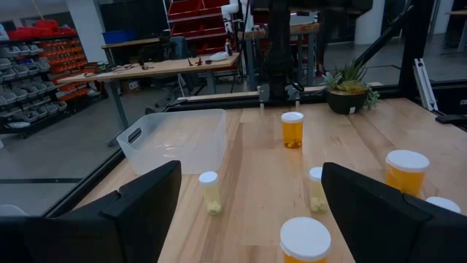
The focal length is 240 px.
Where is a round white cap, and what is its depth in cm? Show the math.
Location: (292, 117)
Edges: (281, 117), (303, 117)
Span in the image = 303 - 281 = 22 px
True span ≈ 4.3 cm
Depth = focal length · true span / span in the image = 240 · 4.3 / 22 = 46.9 cm
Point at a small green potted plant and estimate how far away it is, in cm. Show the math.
Location: (351, 94)
Edges: (340, 69), (358, 110)
Span in the image = √((358 - 340)² + (110 - 69)²) = 45 px
True span ≈ 11.7 cm
Depth = focal length · true span / span in the image = 240 · 11.7 / 45 = 62.4 cm
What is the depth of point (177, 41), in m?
3.087
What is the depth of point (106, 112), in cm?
408.3
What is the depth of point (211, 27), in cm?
351.5
